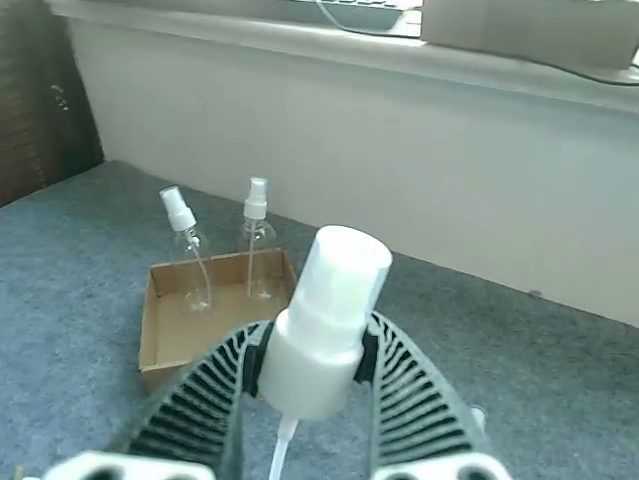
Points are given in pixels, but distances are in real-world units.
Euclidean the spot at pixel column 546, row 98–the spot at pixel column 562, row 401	28 cm.
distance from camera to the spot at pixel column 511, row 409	41 cm.
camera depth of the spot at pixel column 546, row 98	42 cm.
